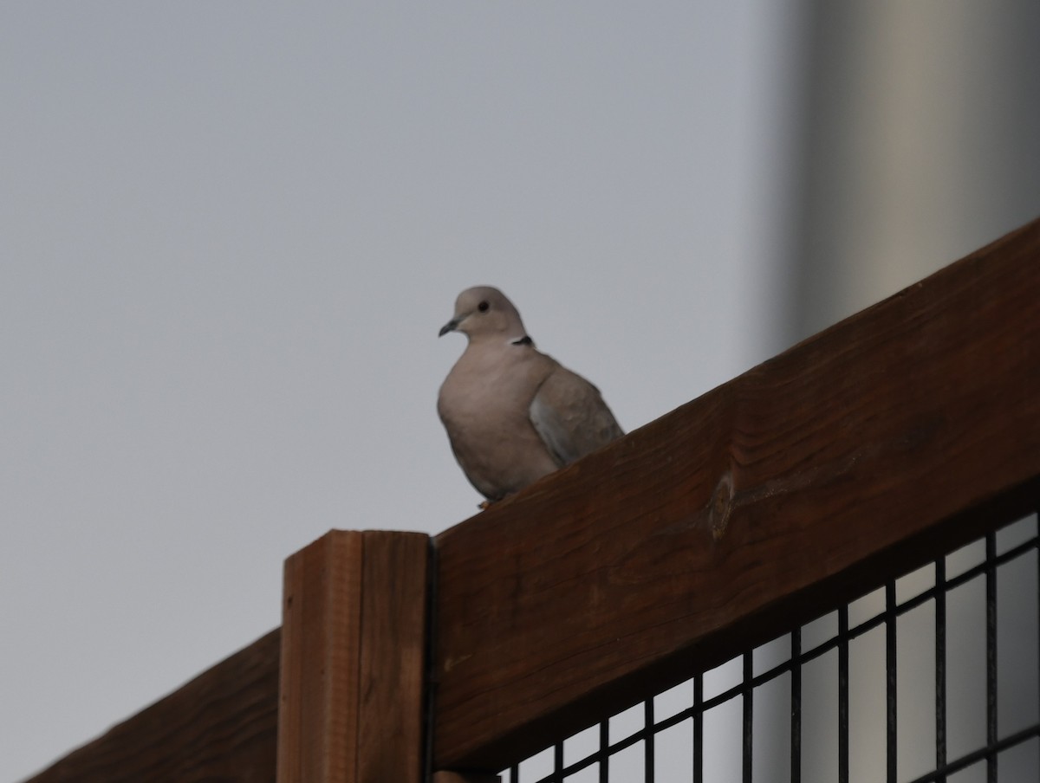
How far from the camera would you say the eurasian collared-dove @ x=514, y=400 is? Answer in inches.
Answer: 85.1
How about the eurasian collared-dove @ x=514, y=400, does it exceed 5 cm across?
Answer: Yep
